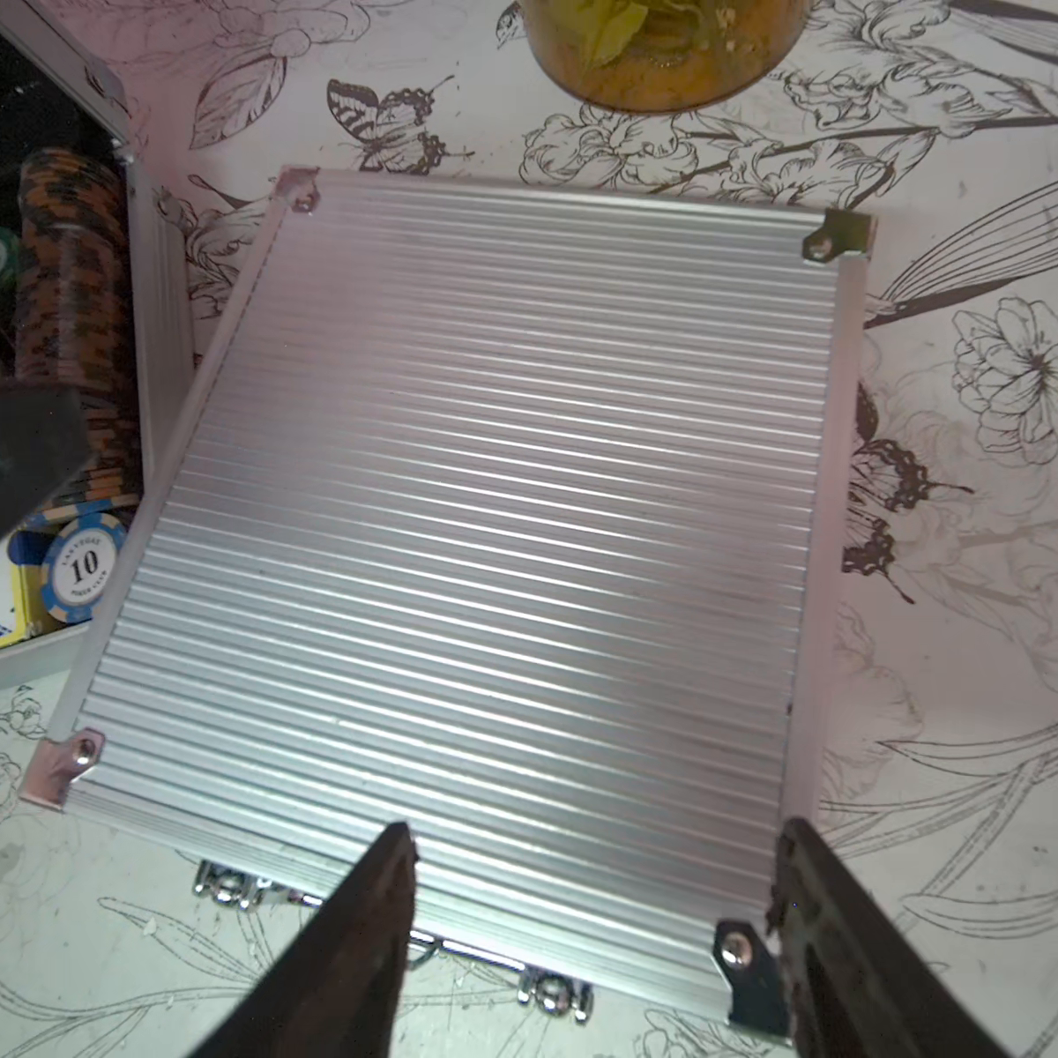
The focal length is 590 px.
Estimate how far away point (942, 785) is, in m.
0.198
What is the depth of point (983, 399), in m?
0.228
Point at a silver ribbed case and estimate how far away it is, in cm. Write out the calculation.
Location: (470, 604)
Endpoints: (179, 426), (831, 640)
Size in the image = sqrt((831 - 179)**2 + (640 - 426)**2) = 686 px
Physical size ~ 21.4 cm
Depth = focal length * physical size / size in the image = 590 * 21.4 / 686 = 18.4 cm
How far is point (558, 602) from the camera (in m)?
0.167
